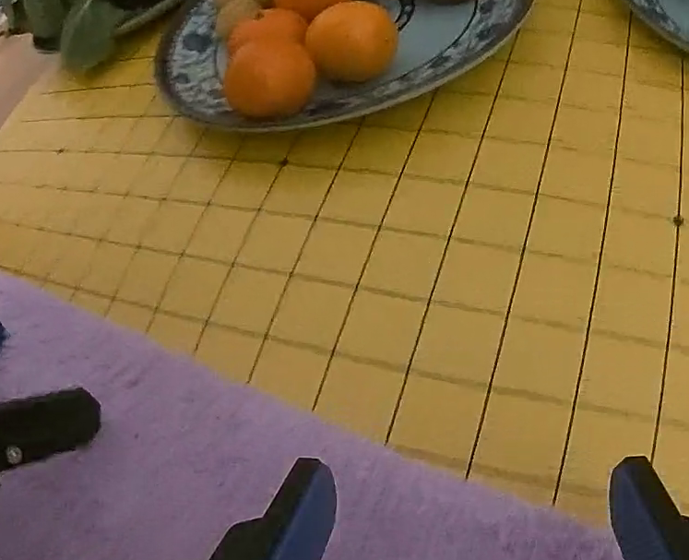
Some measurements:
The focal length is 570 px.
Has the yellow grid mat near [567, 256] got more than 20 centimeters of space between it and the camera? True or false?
False
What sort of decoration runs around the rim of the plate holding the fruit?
Blue floral-style patterning
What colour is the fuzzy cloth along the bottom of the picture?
The fuzzy cloth is purple.
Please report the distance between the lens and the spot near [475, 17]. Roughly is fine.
22 centimeters
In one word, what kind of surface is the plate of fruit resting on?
Board
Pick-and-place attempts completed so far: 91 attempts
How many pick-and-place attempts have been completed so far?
91 attempts
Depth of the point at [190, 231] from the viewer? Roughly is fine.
21 centimeters
